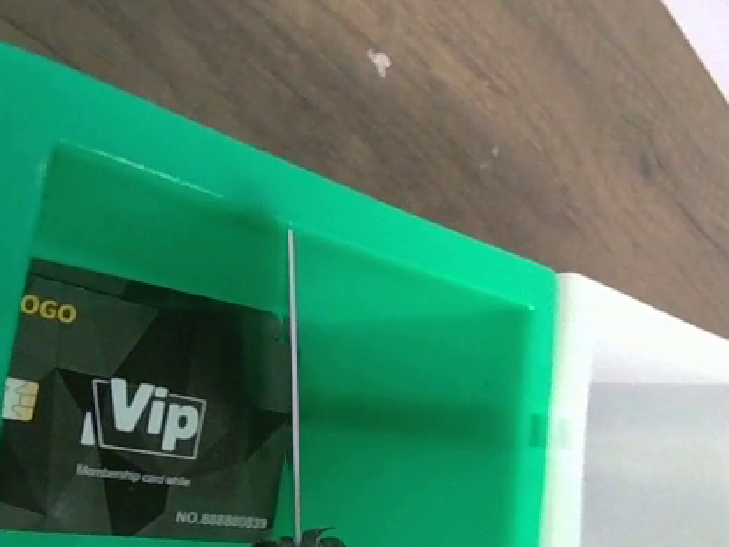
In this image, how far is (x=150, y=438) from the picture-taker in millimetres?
157

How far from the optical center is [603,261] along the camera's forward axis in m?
0.323

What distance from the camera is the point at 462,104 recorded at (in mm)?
266

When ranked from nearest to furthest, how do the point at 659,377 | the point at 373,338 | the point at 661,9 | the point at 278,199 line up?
the point at 278,199, the point at 373,338, the point at 659,377, the point at 661,9

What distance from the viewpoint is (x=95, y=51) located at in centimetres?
17.1

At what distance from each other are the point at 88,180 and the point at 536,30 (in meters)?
0.254

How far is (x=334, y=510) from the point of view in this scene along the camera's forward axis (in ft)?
0.564

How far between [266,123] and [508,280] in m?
0.096

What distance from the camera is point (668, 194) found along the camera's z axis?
14.61 inches

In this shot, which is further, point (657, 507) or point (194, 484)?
point (657, 507)

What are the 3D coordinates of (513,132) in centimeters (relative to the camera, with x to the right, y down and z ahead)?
(5.9, -5.5, 28.6)

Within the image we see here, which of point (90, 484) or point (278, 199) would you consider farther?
point (90, 484)

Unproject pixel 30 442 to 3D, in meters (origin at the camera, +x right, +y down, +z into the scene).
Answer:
(-0.071, 0.036, 0.139)

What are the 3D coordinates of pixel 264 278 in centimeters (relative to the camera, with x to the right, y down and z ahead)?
(-2.2, 0.1, 14.9)

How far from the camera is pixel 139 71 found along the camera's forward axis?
0.585ft

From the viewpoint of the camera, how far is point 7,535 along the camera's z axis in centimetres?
13.9

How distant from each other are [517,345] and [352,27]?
5.23 inches

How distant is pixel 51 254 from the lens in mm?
141

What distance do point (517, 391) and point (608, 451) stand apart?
0.127 meters

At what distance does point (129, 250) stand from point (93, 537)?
0.232 ft

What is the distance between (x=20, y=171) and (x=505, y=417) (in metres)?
0.105

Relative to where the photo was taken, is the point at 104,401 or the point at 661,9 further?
the point at 661,9

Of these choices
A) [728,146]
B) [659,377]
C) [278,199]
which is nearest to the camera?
[278,199]
